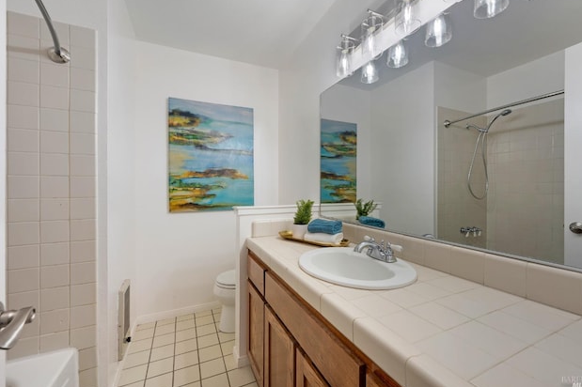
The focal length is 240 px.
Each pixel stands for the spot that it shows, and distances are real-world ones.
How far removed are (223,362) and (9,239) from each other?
1.33 metres

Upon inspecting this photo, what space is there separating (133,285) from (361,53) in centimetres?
239

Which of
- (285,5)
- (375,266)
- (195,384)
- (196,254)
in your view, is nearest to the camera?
(375,266)

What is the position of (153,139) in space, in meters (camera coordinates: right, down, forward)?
(-1.19, -0.47, 2.14)

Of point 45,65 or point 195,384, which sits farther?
point 195,384

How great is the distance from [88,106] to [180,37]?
3.96 ft

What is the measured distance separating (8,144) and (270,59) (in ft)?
6.59

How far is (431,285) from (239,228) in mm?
1043

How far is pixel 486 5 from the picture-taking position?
85cm

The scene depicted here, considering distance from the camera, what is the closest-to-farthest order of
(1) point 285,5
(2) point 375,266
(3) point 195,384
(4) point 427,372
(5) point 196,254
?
1. (4) point 427,372
2. (2) point 375,266
3. (3) point 195,384
4. (1) point 285,5
5. (5) point 196,254

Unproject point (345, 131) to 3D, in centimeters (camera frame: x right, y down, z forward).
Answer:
(36, -40, 161)

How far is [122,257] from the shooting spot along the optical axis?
5.39 ft

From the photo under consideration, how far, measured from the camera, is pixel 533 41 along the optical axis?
77 cm

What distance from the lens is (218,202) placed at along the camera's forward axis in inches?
92.0

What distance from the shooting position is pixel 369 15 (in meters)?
1.34

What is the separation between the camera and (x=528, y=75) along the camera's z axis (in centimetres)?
77

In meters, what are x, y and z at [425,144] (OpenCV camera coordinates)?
(0.62, -0.23, 1.11)

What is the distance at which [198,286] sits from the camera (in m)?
2.30

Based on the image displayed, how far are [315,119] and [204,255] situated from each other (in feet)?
5.22

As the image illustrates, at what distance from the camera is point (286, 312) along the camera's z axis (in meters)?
0.95

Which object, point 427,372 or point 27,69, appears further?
point 27,69

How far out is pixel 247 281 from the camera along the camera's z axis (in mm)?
1503

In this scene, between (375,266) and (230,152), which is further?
(230,152)
